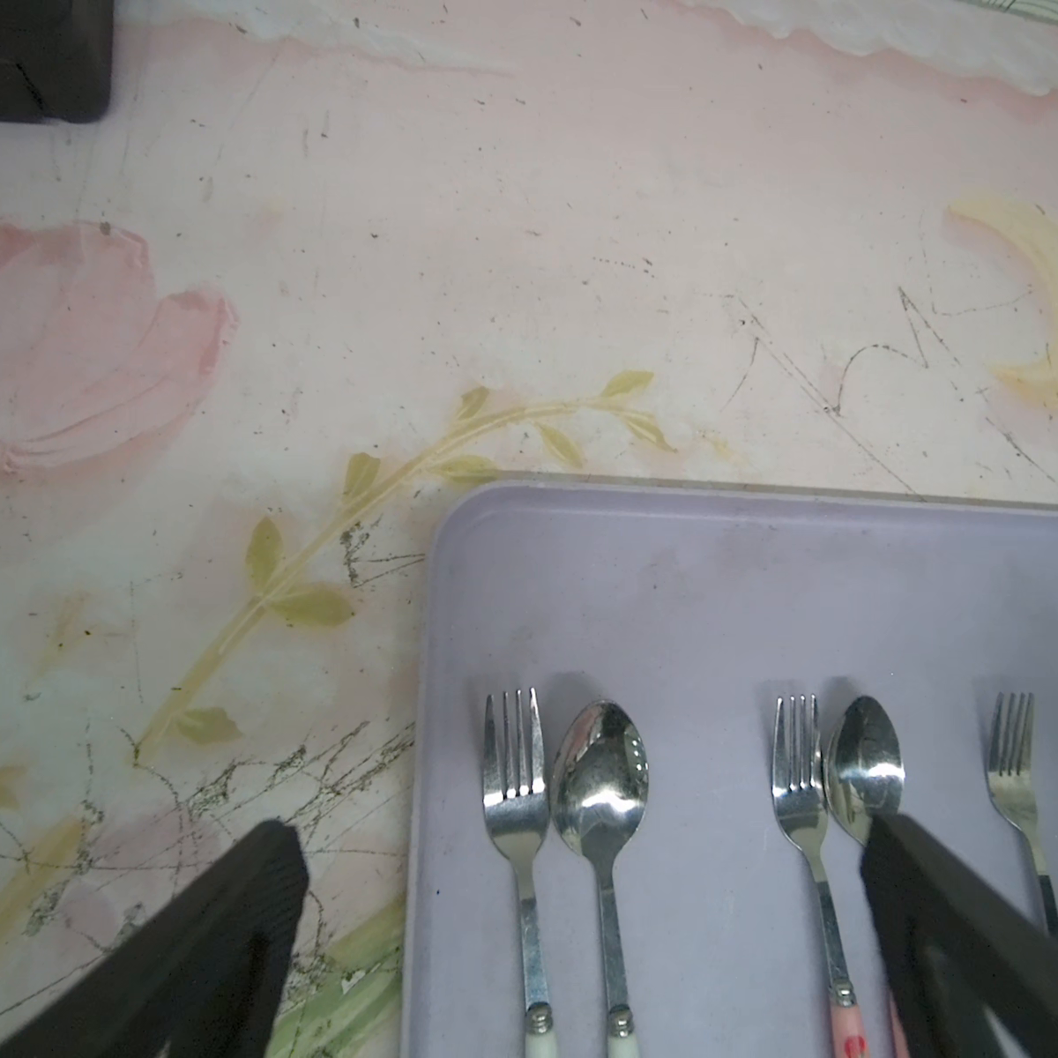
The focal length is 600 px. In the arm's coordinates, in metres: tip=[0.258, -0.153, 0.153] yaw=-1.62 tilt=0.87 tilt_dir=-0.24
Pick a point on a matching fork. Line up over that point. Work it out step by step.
Matching fork: pixel (515, 762)
Going straight down, the gripper lands at: (504, 808)
Offset right in the picture ≈ 0.003 m
Offset up in the picture ≈ 0.015 m
Picture right, in the arm's axes = (cos(yaw), sin(yaw)) = (cos(-1.62), sin(-1.62)) = (-0.049, -0.999)
Picture up, in the arm's axes = (-sin(yaw), cos(yaw)) = (0.999, -0.049)
Move = offset right * picture right + offset up * picture up = 0.003 * (-0.049, -0.999) + 0.015 * (0.999, -0.049) = (0.015, -0.004) m
Goal = tip + move = (0.258, -0.153) + (0.015, -0.004) = (0.273, -0.157) m
Length of the move = sqrt(0.015^2 + (-0.004)^2) = 0.016 m
Lined up before the move (within 0.02 m)? 0.016 < 0.02, so yes
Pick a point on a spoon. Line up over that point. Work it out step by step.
Spoon: pixel (603, 758)
Going straight down, the gripper lands at: (504, 808)
Offset right in the picture ≈ 0.032 m
Offset up in the picture ≈ 0.016 m
Picture right, in the arm's axes = (cos(yaw), sin(yaw)) = (cos(-1.62), sin(-1.62)) = (-0.049, -0.999)
Picture up, in the arm's axes = (-sin(yaw), cos(yaw)) = (0.999, -0.049)
Move = offset right * picture right + offset up * picture up = 0.032 * (-0.049, -0.999) + 0.016 * (0.999, -0.049) = (0.014, -0.033) m
Goal = tip + move = (0.258, -0.153) + (0.014, -0.033) = (0.272, -0.186) m
Length of the move = sqrt(0.014^2 + (-0.033)^2) = 0.036 m
Lined up before the move (within 0.02 m)? 0.036 >= 0.02, so no
